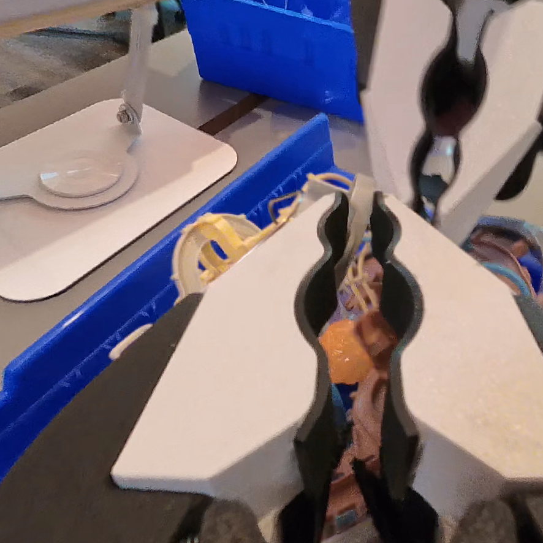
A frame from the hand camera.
In camera coordinates, point (309,344) has a depth of 0.084 m.
Point (113,393) sits 0.082 m from the camera.
Behind point (413,534), at a greater camera distance, sits point (492,51), by 0.020 m.
Of point (260,382) and point (347,93), the one nearer the lens is point (260,382).
The segment joining point (309,344) and point (402,413) has a length of 0.020 m.
From the viewpoint of this photo, point (402,413) is 0.070 m away.
